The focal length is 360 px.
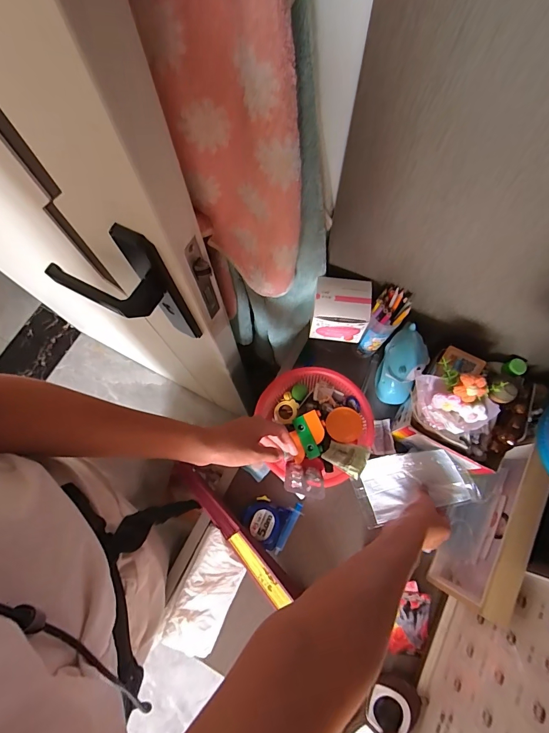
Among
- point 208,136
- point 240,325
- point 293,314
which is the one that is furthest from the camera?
point 240,325

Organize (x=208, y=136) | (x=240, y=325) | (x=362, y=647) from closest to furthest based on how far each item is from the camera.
1. (x=362, y=647)
2. (x=208, y=136)
3. (x=240, y=325)

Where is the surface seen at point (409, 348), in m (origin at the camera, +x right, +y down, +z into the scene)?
(0.189, -0.025, 0.508)

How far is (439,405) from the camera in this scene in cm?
46.8

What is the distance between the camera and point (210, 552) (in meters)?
0.524

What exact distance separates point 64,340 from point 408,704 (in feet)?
4.568

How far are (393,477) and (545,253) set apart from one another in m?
0.357

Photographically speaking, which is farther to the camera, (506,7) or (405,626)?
(405,626)

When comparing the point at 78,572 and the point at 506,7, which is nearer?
the point at 506,7

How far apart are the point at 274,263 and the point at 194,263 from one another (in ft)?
0.305

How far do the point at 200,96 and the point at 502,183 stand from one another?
0.266 metres

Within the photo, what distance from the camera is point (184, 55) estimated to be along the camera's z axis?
10.05 inches

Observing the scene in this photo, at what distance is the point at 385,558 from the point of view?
38.0 centimetres

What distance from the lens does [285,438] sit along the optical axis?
19.00 inches

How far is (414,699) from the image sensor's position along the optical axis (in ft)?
1.552

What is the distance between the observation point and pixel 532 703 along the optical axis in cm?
34.1

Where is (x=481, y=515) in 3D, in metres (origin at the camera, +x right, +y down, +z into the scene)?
(0.289, 0.208, 0.508)

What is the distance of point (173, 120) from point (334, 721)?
1.498 feet

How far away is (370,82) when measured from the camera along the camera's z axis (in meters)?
0.299

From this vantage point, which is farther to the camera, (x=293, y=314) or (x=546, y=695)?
(x=293, y=314)

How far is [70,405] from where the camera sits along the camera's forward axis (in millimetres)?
358

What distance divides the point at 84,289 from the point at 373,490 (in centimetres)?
49.4

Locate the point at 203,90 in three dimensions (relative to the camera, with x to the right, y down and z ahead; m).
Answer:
(-0.056, -0.218, 0.288)
